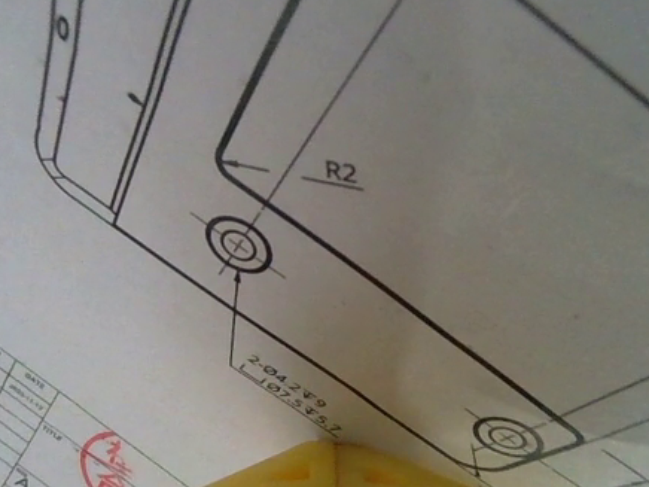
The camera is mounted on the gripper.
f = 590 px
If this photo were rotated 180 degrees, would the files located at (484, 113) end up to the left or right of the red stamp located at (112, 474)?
left
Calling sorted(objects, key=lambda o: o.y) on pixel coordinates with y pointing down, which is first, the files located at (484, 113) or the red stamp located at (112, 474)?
the files
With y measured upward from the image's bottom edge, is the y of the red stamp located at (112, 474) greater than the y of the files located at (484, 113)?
no
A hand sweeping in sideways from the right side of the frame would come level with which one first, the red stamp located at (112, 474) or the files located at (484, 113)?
the files
